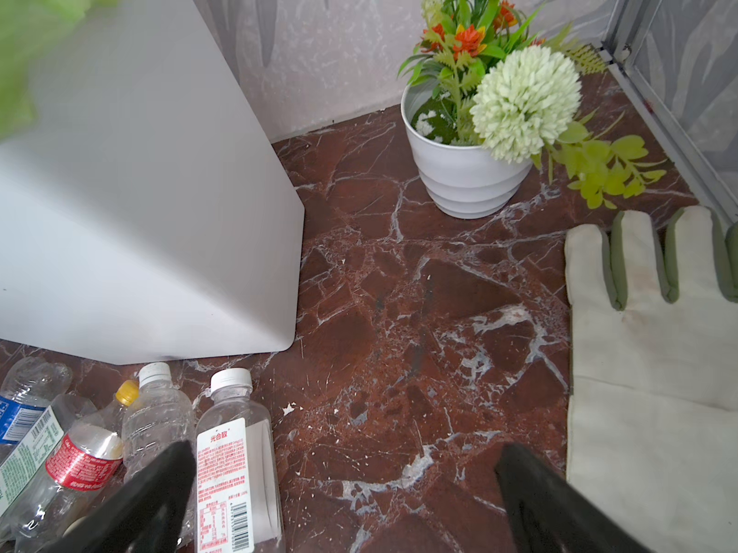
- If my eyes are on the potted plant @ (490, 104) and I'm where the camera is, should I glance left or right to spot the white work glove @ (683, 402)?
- Right.
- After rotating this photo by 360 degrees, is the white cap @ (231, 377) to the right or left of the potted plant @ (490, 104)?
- Left.
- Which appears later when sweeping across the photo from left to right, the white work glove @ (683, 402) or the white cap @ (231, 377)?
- The white work glove.
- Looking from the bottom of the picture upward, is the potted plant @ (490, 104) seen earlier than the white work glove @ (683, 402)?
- No.
